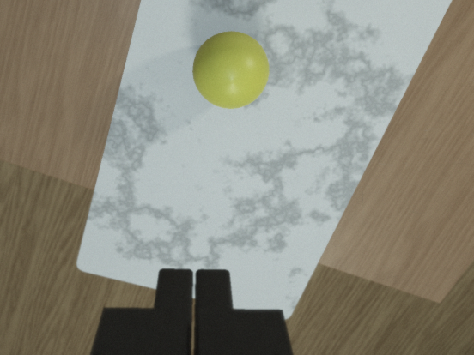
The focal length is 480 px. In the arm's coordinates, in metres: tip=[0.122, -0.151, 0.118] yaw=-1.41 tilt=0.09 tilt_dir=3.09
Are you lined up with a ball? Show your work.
Ball: at (230, 69)
Spot straight below the gripper: (204, 77)
Error right in the image ~ 0.018 m
Error up in the image ~ 0.008 m
Image right, in the arm's axes = (cos(yaw), sin(yaw)) = (cos(-1.41), sin(-1.41)) = (0.160, -0.987)
Image up, in the arm's axes = (-sin(yaw), cos(yaw)) = (0.987, 0.160)
Move = error right * image right + error up * image up = 0.018 * (0.160, -0.987) + 0.008 * (0.987, 0.160) = (0.011, -0.016) m
New position = tip + move = (0.122, -0.151) + (0.011, -0.016) = (0.133, -0.167) m
Length of the move = sqrt(0.011**2 + (-0.016)**2) = 0.019 m
Lined up (within 0.02 m)? 0.019 < 0.02, so yes
